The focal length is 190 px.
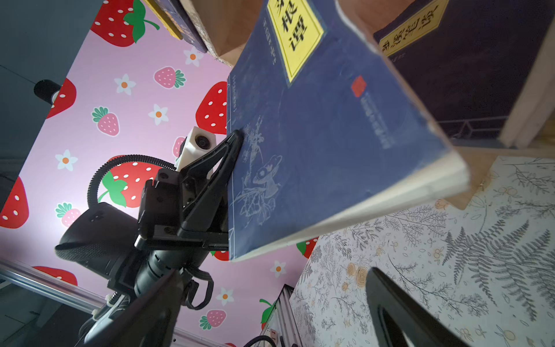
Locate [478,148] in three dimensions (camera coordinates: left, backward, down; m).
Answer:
(-0.108, -0.103, -0.010)

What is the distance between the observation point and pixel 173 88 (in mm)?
650

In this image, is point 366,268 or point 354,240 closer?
point 366,268

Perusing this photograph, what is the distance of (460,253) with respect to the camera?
28.1 cm

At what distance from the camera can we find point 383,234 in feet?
1.381

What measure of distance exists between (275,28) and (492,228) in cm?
35.8

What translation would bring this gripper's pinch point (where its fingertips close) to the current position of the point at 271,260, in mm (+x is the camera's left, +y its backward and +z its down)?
(10, -627, 267)

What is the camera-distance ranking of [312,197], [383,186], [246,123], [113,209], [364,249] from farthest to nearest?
[364,249] → [113,209] → [246,123] → [312,197] → [383,186]

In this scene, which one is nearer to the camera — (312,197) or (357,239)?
(312,197)

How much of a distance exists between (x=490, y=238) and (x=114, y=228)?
0.456 meters

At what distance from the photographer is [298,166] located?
0.327 ft

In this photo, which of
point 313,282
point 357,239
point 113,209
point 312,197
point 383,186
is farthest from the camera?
point 313,282

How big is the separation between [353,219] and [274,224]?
4.4 centimetres

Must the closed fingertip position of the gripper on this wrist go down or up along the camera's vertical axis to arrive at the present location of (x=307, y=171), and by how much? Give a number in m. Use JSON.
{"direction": "up", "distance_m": 0.049}

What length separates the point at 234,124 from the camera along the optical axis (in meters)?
0.183

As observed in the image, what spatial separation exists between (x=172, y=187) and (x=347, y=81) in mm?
172

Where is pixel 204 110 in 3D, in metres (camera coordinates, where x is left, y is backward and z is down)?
(0.239, -0.666, -0.188)

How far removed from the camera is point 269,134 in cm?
13.0

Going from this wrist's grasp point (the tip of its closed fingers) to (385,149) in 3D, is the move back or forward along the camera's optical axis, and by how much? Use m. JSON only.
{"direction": "back", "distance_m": 0.030}

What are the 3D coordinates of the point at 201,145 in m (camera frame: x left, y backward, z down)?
(0.092, -0.245, -0.029)

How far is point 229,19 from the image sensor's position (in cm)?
22.9

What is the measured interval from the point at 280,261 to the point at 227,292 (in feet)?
0.708

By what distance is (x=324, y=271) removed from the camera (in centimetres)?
55.2

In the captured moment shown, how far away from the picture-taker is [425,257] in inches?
12.66

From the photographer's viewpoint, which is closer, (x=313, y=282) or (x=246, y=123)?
(x=246, y=123)

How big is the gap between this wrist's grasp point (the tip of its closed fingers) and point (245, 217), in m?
0.045

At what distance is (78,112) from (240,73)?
0.723 metres
